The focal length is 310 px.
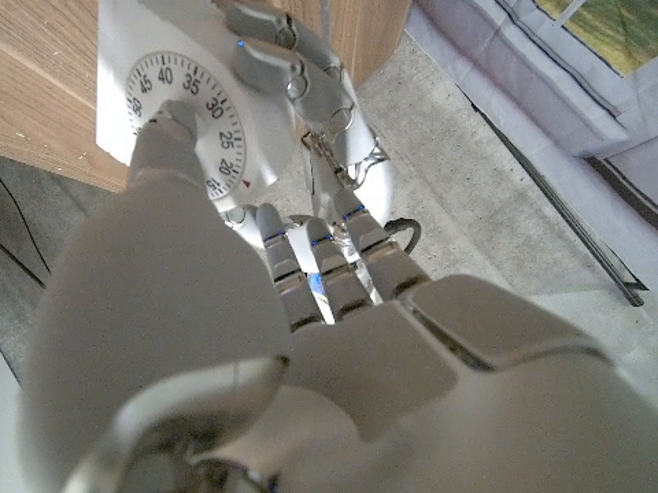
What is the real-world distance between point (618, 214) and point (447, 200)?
0.326 m

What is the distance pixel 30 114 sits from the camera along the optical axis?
310mm

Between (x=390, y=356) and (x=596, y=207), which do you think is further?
(x=596, y=207)

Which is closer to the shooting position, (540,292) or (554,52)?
(554,52)

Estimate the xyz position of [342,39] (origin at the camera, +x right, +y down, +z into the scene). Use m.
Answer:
(0.021, -0.400, 0.665)

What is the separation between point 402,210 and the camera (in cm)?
92.5

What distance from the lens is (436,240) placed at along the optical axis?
915 mm

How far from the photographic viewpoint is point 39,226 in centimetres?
87.7

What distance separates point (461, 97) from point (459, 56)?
0.158 m

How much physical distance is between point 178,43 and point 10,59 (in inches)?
12.12

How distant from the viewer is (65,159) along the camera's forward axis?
385 mm

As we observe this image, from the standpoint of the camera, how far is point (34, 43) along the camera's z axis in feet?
0.873

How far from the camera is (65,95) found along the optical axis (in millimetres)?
323

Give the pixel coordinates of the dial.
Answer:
(193, 130)

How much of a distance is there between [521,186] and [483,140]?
0.496 feet

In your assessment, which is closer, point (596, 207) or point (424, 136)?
point (596, 207)

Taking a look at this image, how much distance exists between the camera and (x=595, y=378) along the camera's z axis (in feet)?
0.188

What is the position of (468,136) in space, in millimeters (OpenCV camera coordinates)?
(369, -277, 919)
